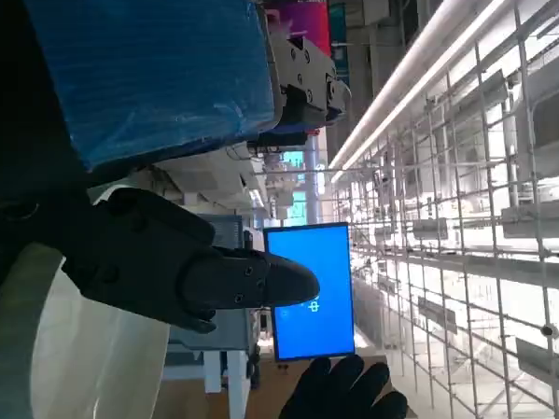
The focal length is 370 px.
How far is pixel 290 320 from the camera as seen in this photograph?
1431 mm

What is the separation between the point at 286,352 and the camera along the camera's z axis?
142.2cm

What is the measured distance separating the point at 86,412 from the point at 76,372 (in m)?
0.043

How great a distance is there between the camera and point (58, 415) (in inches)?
11.61

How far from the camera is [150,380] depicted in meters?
0.407

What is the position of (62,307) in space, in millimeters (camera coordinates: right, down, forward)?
(-186, 84, 314)

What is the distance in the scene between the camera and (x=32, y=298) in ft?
0.745

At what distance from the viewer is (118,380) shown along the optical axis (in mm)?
395

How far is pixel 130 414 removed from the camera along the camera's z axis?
37.7 centimetres

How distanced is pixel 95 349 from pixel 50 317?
9.0 centimetres

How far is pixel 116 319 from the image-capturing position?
0.416m

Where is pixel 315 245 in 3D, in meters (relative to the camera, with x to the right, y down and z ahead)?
(0.145, 0.145, 1.457)

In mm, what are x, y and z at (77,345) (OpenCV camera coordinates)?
(-184, 125, 333)

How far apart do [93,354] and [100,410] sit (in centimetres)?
5.6

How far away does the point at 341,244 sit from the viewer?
1.459 meters
